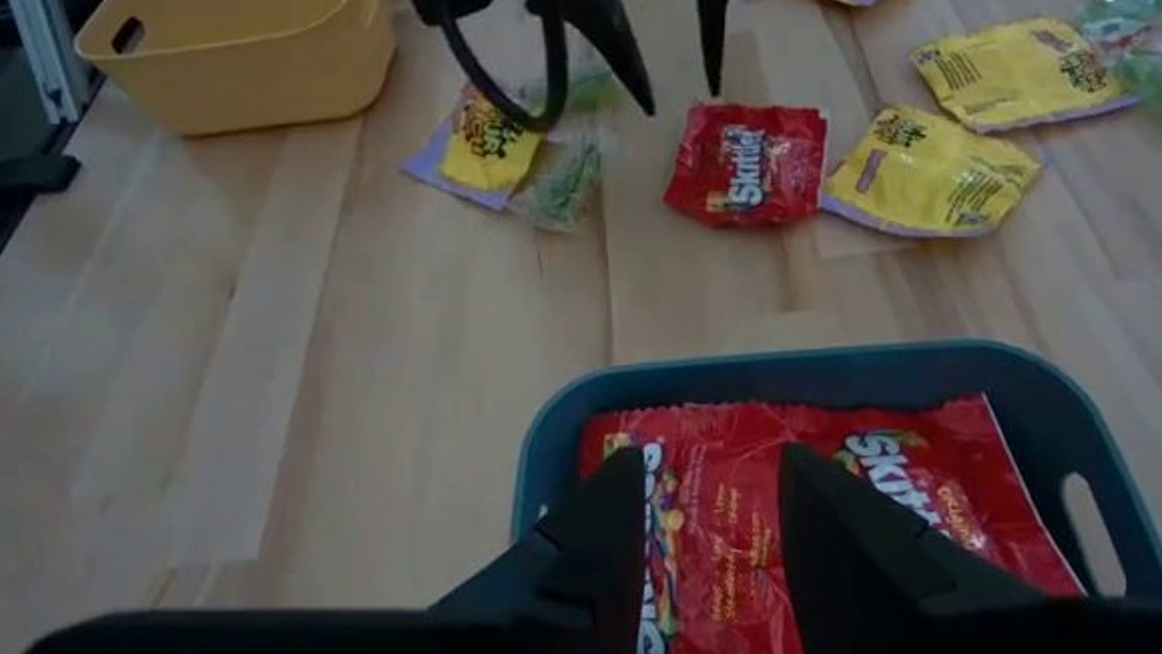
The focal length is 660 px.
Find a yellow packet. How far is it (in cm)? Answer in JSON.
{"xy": [930, 179], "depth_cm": 28.4}
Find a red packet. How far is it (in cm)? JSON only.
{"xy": [751, 153], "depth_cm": 30.4}
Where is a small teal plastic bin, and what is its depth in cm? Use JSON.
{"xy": [902, 376], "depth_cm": 19.4}
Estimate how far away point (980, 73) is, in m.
0.32
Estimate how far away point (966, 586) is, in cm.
6.1
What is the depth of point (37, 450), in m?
0.28
